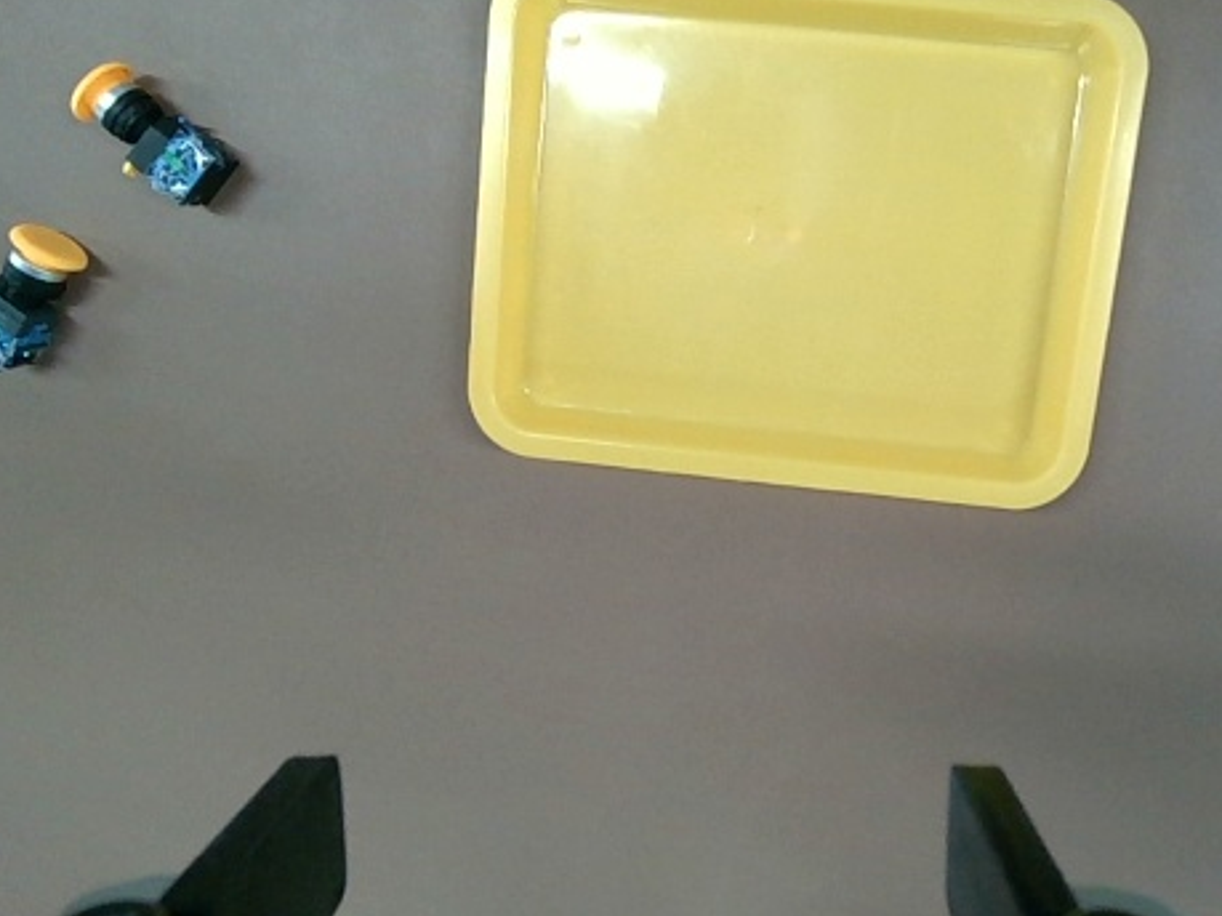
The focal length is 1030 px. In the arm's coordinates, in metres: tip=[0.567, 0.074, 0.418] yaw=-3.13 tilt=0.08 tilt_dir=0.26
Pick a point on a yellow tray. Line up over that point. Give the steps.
Yellow tray: pixel (802, 209)
Going straight down, the gripper lands at: (751, 417)
Error right in the image ~ 0.029 m
Error up in the image ~ 0.115 m
Image right, in the arm's axes = (cos(yaw), sin(yaw)) = (cos(-3.13), sin(-3.13)) = (-1.000, -0.012)
Image up, in the arm's axes = (-sin(yaw), cos(yaw)) = (0.012, -1.000)
Move = error right * image right + error up * image up = 0.029 * (-1.000, -0.012) + 0.115 * (0.012, -1.000) = (-0.028, -0.115) m
Target = tip + move = (0.567, 0.074) + (-0.028, -0.115) = (0.539, -0.041) m
Distance to move = sqrt((-0.028)**2 + (-0.115)**2) = 0.118 m
Already lined up (within 0.02 m)? 0.118 >= 0.02, so no
